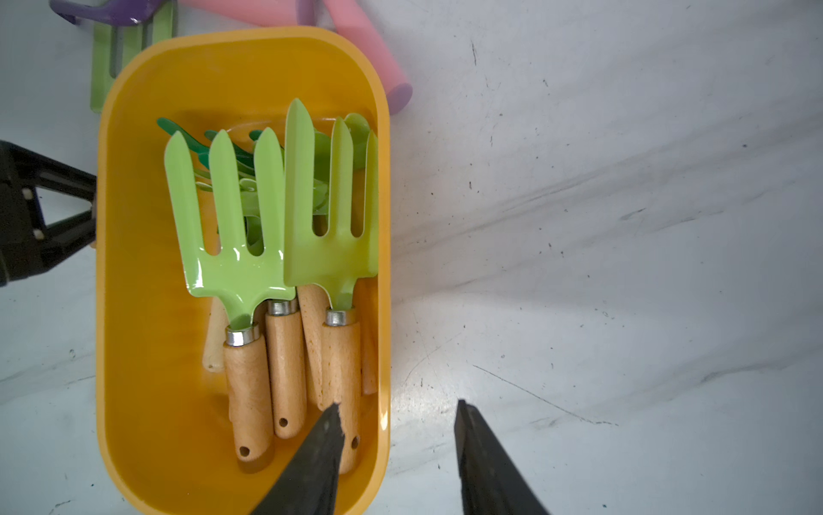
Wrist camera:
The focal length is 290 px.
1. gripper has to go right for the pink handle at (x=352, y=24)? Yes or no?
No.
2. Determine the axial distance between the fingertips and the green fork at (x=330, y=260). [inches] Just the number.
3.3
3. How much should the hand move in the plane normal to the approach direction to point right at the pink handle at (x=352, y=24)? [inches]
left: 1.4 and up: 5.2
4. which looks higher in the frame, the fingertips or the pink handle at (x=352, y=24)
The pink handle at (x=352, y=24).
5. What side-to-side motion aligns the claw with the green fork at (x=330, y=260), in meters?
left: 0.042
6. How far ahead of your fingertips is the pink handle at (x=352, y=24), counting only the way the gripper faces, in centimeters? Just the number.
17.6
